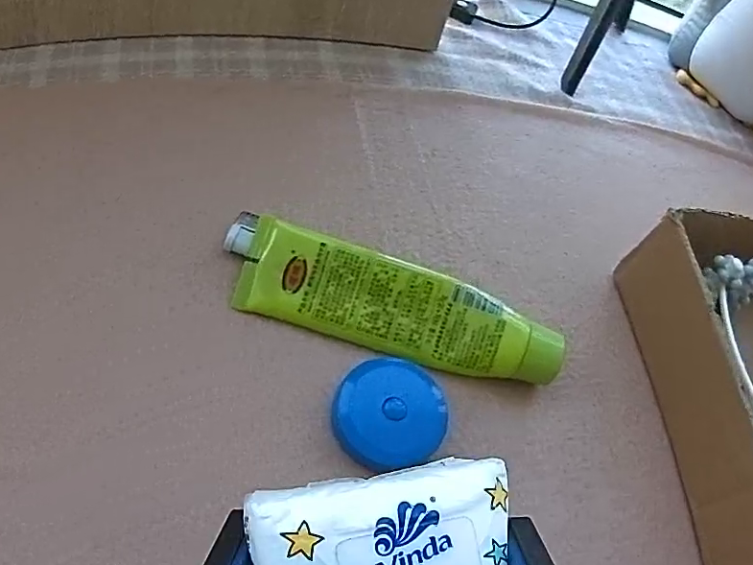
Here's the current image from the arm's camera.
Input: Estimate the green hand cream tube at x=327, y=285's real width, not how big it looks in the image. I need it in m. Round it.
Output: 0.04m.
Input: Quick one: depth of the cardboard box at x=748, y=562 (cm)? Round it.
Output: 24cm.
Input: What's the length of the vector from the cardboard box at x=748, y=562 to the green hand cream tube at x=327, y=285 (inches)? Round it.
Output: 10in.
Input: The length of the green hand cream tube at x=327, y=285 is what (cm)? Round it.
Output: 15cm.
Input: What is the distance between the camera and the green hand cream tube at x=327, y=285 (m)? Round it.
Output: 0.26m.
